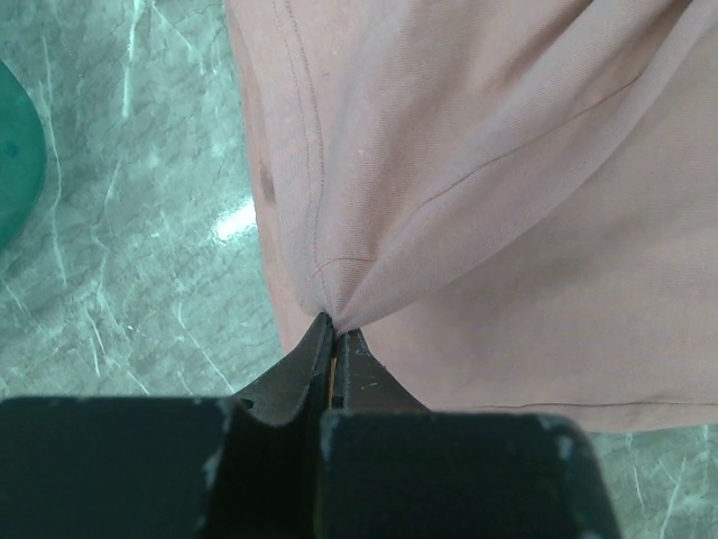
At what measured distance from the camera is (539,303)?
0.218 metres

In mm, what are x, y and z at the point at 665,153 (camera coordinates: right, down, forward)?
(138, -53, 194)

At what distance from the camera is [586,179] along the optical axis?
0.200 m

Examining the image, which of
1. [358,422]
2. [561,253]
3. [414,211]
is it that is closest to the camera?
[358,422]

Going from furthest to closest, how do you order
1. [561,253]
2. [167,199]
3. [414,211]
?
[167,199] > [561,253] > [414,211]

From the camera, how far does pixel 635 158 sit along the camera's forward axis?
0.196 meters

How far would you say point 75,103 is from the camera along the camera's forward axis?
8.99 inches

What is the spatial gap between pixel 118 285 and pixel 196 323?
5.0cm

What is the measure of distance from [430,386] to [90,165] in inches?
8.58

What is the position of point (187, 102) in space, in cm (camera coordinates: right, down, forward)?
(-8.6, -8.6, 22.1)

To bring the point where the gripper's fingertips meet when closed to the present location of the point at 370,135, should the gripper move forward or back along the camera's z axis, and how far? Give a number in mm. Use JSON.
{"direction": "forward", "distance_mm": 26}

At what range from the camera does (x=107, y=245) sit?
0.242 metres

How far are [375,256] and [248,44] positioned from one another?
12.4cm

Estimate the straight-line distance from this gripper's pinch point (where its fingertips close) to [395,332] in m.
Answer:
0.087

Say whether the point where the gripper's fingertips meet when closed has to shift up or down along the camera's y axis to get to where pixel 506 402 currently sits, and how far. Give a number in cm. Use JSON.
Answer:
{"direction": "down", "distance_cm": 5.1}

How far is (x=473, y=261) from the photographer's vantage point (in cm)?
19.8

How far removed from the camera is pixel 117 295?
24.8 cm

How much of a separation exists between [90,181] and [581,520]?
270 mm

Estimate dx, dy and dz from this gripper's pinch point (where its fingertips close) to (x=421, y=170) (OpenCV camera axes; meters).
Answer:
(0.032, -0.060, 0.032)

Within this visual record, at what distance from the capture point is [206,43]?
214 millimetres

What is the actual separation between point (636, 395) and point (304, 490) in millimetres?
224

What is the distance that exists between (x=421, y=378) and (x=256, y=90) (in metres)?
0.168

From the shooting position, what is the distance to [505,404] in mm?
232

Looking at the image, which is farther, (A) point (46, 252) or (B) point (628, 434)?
(A) point (46, 252)

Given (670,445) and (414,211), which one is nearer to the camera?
(414,211)

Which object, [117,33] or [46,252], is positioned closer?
[117,33]

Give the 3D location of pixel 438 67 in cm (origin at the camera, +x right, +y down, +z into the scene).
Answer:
(3.3, -8.4, 18.0)
